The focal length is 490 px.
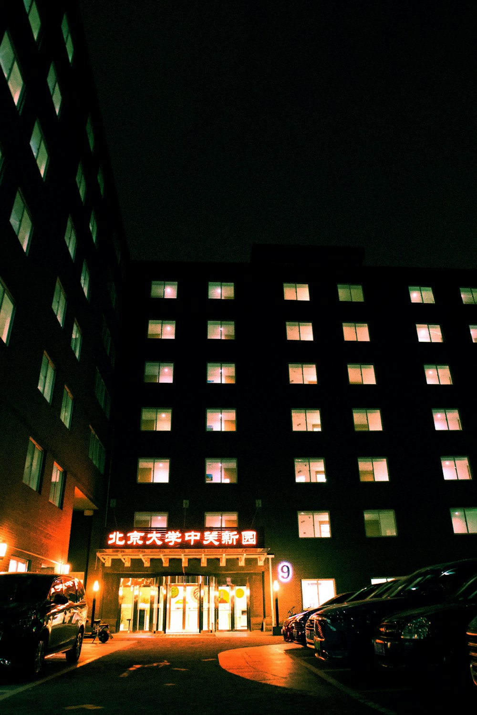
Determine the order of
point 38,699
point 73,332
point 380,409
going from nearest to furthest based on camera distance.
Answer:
1. point 38,699
2. point 73,332
3. point 380,409

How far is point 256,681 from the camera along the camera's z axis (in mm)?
8820

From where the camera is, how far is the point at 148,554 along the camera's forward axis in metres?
24.8

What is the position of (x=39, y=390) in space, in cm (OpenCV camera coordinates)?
(-771, 129, 1916)

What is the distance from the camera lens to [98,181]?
28.6 metres

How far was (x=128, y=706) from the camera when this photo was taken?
6.82m

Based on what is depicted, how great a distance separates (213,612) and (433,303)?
25008mm

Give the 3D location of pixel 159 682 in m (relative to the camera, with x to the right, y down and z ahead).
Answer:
(-1.44, 5.89, 8.94)

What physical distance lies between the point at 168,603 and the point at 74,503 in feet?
24.0

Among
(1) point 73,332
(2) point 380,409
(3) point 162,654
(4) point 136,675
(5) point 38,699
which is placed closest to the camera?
(5) point 38,699

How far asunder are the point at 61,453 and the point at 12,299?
763cm

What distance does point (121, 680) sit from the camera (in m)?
9.15

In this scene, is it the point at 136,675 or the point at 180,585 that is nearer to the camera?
the point at 136,675

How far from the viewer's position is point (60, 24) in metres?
22.2

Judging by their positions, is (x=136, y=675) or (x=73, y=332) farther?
(x=73, y=332)

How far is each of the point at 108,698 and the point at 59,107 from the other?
75.9 ft

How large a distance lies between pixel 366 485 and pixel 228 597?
9986 millimetres

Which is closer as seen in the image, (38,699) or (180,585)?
(38,699)

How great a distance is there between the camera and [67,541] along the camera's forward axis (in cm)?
2252

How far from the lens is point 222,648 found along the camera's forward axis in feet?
51.7

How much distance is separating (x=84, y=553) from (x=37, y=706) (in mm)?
21810

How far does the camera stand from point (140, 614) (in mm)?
25250

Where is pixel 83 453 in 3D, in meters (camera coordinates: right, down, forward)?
(-7.69, 4.78, 24.55)
